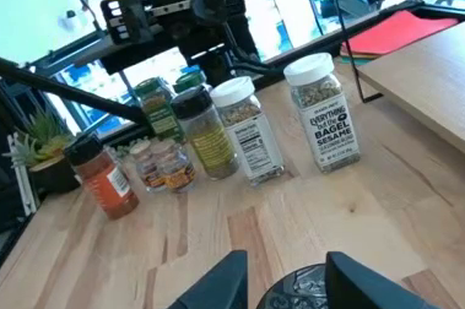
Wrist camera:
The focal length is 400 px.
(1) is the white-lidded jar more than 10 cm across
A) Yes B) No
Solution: B
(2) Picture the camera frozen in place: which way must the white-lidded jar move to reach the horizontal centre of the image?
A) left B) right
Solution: A
